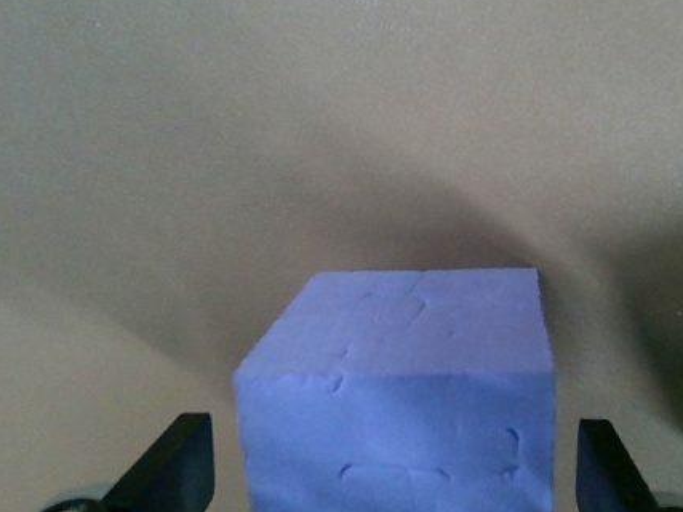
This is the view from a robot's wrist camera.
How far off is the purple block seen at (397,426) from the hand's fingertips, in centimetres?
roughly 5.2 centimetres

